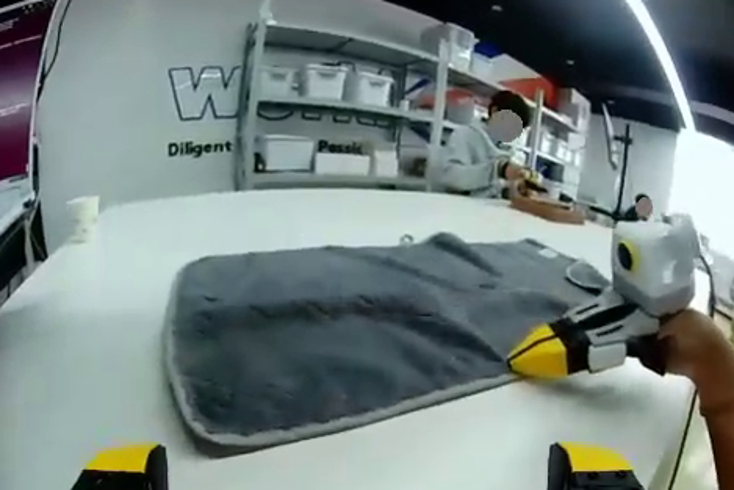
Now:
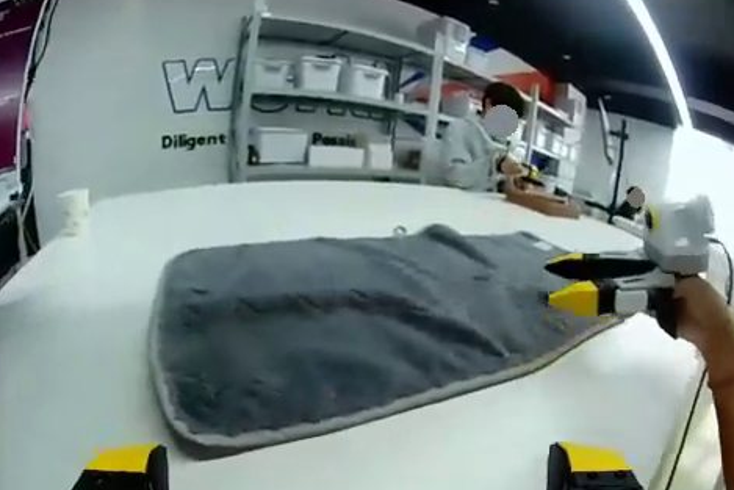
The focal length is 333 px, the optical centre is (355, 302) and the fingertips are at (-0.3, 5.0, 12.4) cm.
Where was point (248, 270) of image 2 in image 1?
[257, 277]
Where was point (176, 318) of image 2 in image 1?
[189, 325]
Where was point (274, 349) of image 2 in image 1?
[285, 354]
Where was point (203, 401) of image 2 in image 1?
[217, 402]
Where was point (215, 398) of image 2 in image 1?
[230, 399]
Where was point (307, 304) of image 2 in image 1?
[316, 310]
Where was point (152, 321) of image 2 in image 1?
[166, 328]
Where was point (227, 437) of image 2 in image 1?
[242, 436]
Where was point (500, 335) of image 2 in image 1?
[500, 341]
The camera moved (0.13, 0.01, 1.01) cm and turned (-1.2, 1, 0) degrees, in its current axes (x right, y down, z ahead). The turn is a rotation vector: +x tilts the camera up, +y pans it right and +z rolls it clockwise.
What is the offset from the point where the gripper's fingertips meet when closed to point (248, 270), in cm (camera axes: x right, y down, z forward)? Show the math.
Match in image 1: (257, 277)
Lens distortion: small
With the camera's turn undone = (257, 277) rotated by (1.2, -1, 0) degrees = (250, 270)
Disparity in x = 250 - 248 = 2 px, too small to triangulate
Estimated depth: about 35.0 cm
Right of the camera: about -11.8 cm
Down from the camera: about -3.6 cm
Offset = (right, down, depth) - fingertips = (-11.8, -3.6, 35.0) - (-0.3, 5.0, 12.4) = (-11.5, -8.6, 22.6) cm
Would the fingertips close on that exact spot? no
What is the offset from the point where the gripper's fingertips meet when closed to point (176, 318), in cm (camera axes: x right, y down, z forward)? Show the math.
Match in image 1: (189, 325)
Lens distortion: too large to triangulate
Estimated depth: about 24.4 cm
Right of the camera: about -14.7 cm
Down from the camera: about 1.3 cm
Offset = (right, down, depth) - fingertips = (-14.7, 1.3, 24.4) - (-0.3, 5.0, 12.4) = (-14.4, -3.7, 12.0) cm
Would the fingertips close on that exact spot? no
